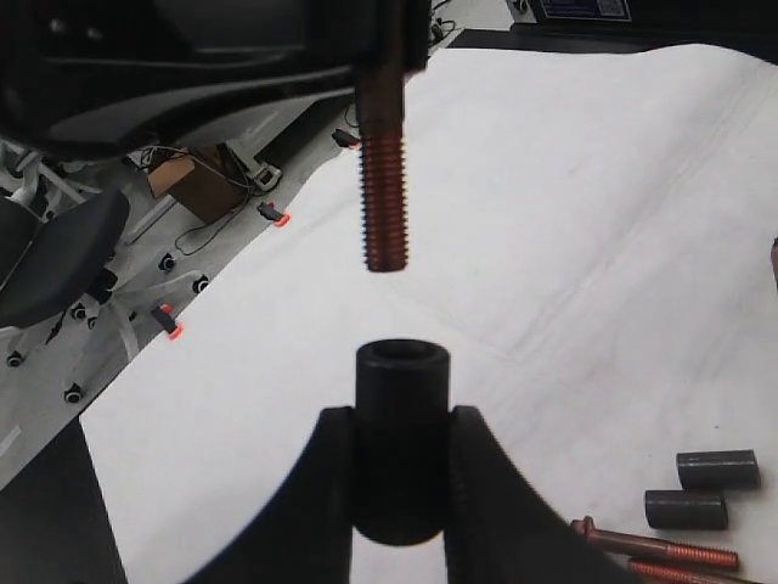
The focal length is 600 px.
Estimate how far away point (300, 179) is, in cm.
214.4
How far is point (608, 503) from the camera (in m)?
0.305
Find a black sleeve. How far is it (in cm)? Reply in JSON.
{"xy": [401, 381], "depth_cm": 10.4}
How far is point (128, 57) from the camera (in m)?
0.095
